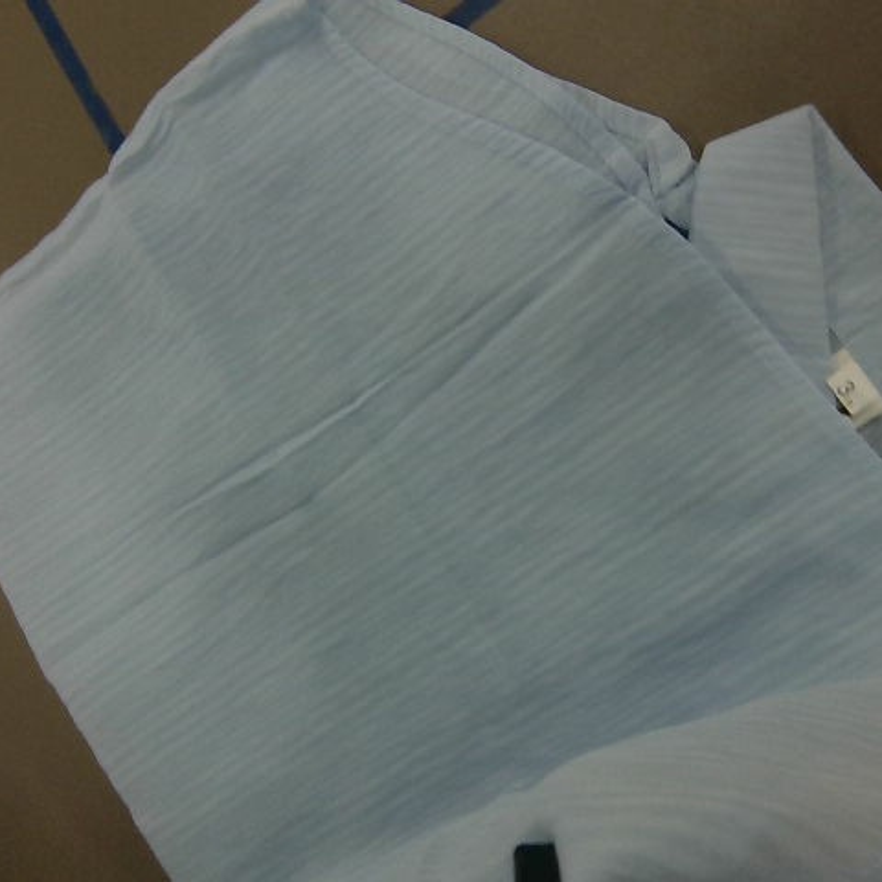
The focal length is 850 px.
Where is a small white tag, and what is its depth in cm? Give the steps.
Position in the image: (855, 390)
Endpoints: (833, 356), (872, 418)
Span in the image = √((872 - 833)² + (418 - 356)²) = 73 px
True span ≈ 2.5 cm
Depth = focal length × true span / span in the image = 850 × 2.5 / 73 = 29.1 cm
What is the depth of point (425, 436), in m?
0.34
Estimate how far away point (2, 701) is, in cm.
39.5
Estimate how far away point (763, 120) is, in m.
0.30
